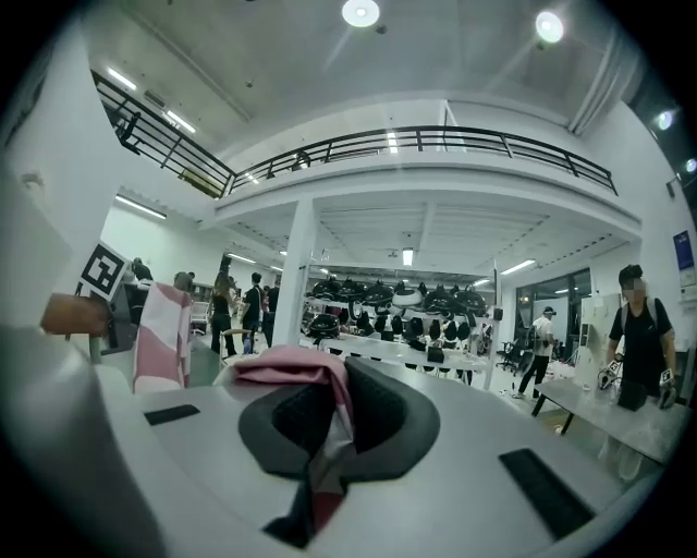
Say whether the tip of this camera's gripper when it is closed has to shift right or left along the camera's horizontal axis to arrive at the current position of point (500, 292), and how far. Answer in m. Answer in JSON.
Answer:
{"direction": "right", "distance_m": 1.394}

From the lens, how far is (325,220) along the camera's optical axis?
3.07 m

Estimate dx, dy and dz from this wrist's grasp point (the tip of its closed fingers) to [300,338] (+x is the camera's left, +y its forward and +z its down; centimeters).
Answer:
(50.6, 163.2, 66.0)

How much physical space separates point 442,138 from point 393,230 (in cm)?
173.2

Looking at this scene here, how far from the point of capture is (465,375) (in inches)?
61.02

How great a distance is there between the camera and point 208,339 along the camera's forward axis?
3236mm

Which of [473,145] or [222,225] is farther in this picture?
[222,225]

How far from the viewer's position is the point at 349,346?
159.8 centimetres

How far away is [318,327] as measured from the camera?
5.647 feet

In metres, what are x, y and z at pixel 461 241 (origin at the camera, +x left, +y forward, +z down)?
(-2.311, 2.901, -0.664)

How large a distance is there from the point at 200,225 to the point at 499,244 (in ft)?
22.51

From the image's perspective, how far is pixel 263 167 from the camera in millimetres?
2989

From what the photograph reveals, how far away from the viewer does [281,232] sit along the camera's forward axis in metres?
3.83

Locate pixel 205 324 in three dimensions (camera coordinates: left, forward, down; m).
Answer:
(3.722, 3.495, 1.319)

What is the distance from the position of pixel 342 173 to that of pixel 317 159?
923 millimetres

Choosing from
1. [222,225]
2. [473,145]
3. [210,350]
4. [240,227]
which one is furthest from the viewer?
[240,227]

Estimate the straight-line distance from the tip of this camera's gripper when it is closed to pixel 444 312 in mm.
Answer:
1491

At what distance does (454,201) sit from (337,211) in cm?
178.4

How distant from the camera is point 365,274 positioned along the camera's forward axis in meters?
2.12

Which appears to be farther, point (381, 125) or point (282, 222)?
point (381, 125)

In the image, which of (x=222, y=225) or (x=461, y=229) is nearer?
(x=461, y=229)

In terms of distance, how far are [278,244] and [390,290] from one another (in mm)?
4092

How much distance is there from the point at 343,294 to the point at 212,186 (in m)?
3.86

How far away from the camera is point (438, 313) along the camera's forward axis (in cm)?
132.6

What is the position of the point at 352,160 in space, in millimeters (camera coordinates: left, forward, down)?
(-72, 1712, -1330)

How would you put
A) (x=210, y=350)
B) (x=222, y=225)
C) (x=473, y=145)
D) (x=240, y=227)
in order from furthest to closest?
1. (x=240, y=227)
2. (x=222, y=225)
3. (x=210, y=350)
4. (x=473, y=145)

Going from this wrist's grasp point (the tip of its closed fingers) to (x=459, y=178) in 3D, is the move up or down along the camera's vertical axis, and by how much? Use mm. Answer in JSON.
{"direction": "up", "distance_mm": 1042}
